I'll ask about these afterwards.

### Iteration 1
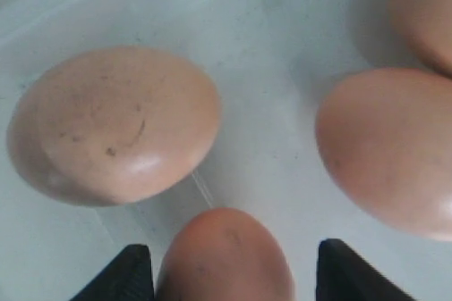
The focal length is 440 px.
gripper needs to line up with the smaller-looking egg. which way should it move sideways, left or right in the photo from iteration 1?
Right.

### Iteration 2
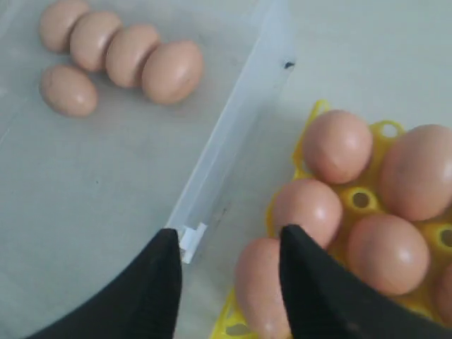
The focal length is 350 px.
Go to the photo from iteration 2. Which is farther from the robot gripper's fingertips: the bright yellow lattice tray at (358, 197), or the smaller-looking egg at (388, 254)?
The bright yellow lattice tray.
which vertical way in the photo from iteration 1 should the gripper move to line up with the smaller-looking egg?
Up.
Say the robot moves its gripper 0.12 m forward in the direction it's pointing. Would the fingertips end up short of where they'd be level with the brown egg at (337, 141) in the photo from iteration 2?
No.
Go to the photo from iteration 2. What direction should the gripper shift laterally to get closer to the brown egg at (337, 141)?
Right.
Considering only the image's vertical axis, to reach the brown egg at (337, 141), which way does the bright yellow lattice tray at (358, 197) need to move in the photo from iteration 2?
Up.
